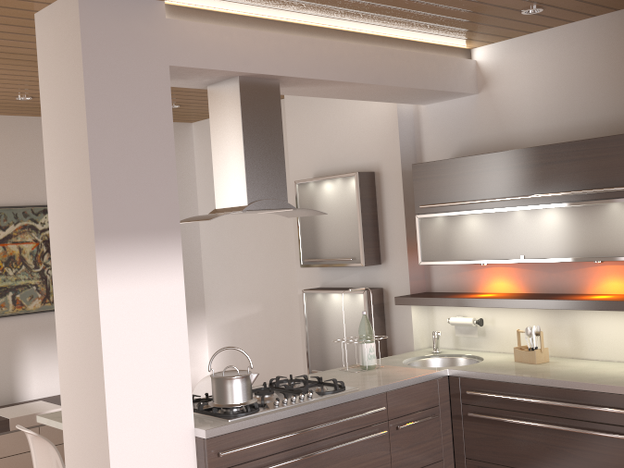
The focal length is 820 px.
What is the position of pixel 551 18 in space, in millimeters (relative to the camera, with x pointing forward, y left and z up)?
(4296, -1233, 1111)

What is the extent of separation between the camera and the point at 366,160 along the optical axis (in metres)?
5.36

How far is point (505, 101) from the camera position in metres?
4.75

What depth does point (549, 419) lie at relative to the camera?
13.2 feet

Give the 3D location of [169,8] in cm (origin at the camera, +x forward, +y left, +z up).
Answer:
(347, 61, 96)

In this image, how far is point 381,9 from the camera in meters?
3.84

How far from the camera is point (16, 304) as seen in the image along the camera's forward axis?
5.89 meters

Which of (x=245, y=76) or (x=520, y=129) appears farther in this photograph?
(x=520, y=129)

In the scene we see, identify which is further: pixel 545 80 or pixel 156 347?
pixel 545 80

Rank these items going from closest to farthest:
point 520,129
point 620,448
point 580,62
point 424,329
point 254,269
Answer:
point 620,448, point 580,62, point 520,129, point 424,329, point 254,269

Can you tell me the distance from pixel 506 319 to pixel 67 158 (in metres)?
2.74

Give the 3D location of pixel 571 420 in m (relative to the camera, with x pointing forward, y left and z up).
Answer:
(3.92, -1.22, -0.87)

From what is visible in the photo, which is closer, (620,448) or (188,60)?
(188,60)

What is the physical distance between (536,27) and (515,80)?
1.12 feet

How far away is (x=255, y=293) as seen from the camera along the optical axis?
6.52m

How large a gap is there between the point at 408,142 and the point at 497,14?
1248 mm

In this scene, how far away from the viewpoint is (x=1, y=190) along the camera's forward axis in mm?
5866

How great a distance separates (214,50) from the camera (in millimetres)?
3580

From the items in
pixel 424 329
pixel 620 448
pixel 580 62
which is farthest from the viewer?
pixel 424 329

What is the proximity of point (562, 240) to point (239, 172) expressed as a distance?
5.48ft

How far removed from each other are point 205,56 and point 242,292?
3342mm

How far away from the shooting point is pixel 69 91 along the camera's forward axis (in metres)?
3.24

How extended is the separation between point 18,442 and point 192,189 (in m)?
2.59
